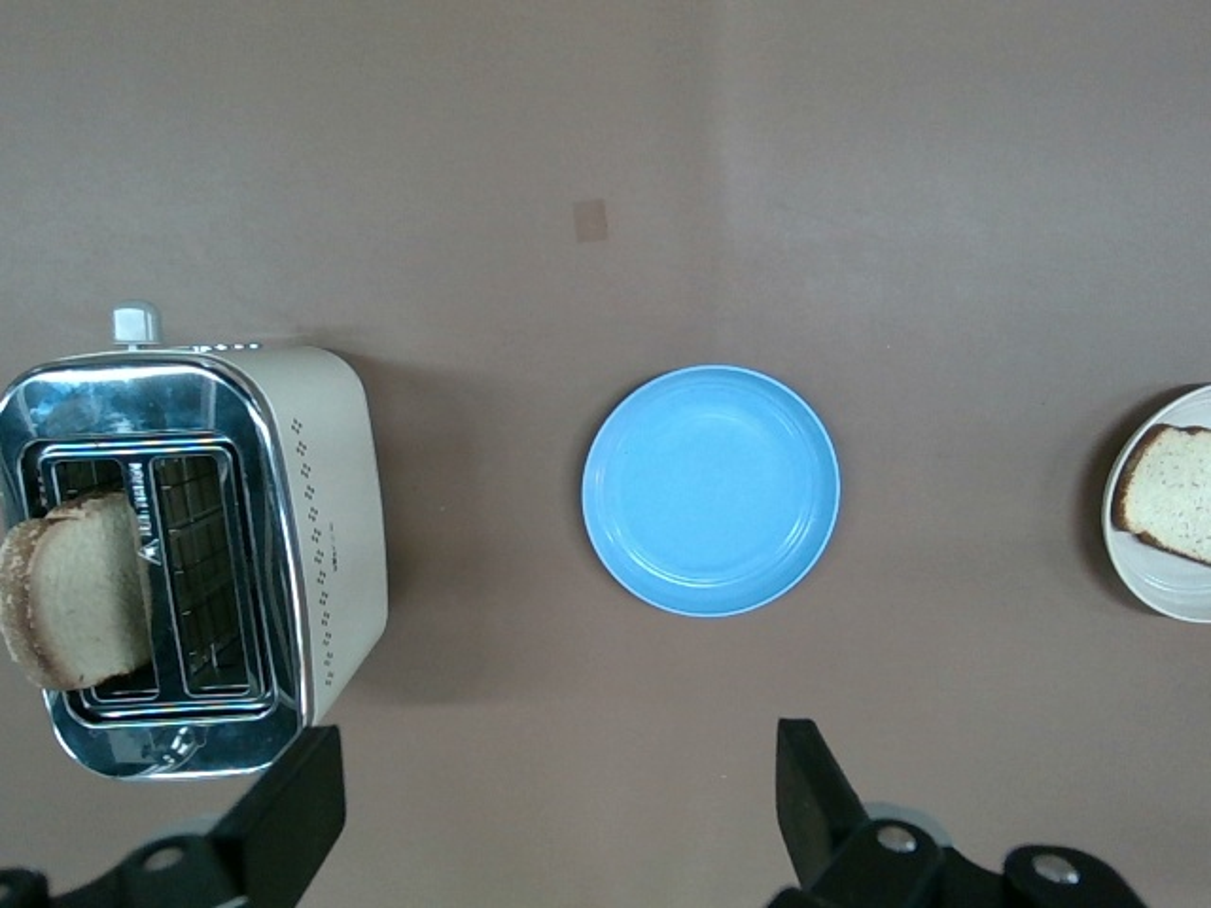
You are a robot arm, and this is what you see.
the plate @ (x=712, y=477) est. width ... 19.8 cm.
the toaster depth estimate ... 39.0 cm.
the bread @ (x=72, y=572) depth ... 37.9 cm.
